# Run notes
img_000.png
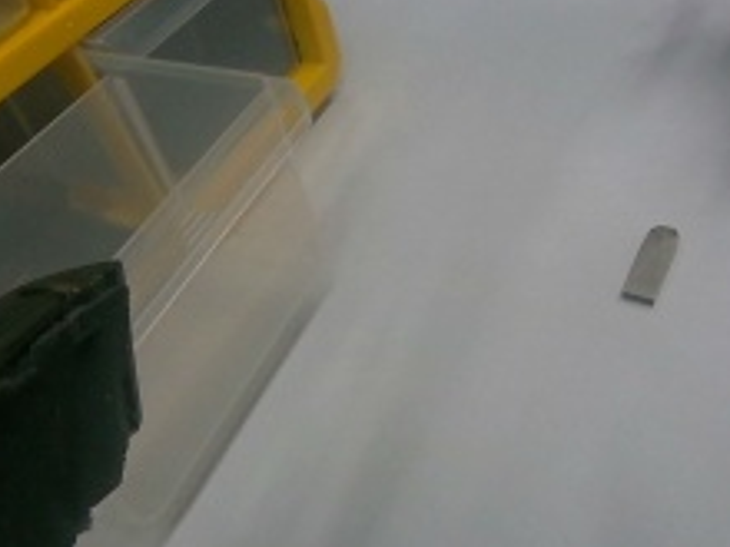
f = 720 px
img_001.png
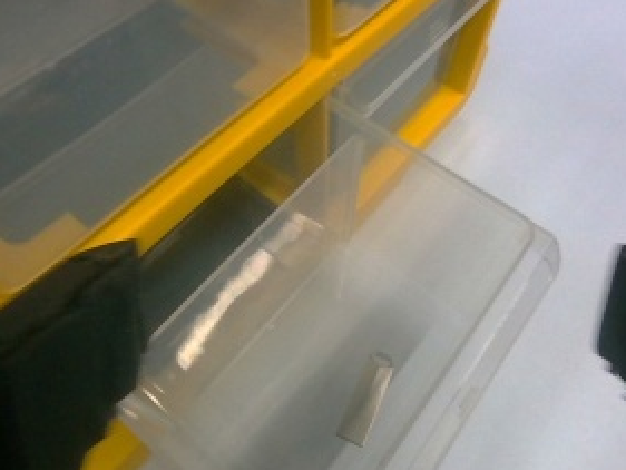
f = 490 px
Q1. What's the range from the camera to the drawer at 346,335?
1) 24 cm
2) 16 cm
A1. 1

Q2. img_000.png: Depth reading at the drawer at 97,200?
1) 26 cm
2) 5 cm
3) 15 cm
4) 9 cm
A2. 1

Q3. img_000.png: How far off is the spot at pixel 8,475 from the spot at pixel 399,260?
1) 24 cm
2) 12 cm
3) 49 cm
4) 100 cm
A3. 1

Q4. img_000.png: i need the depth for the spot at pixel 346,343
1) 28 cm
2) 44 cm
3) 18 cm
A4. 1

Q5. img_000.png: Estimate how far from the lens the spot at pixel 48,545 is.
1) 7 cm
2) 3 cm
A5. 1

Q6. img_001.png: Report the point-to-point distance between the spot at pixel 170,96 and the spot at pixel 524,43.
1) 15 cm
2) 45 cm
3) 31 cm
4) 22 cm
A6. 3

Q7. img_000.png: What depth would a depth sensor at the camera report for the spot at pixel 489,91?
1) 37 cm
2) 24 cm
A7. 1

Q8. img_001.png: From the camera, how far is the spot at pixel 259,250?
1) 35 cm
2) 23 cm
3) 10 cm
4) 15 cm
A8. 4

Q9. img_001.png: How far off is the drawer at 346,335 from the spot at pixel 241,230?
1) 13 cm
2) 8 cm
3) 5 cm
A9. 2

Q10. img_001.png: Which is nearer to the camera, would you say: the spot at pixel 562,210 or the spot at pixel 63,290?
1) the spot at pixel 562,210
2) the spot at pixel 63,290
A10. 2

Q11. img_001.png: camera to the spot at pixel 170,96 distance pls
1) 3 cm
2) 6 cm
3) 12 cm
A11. 3

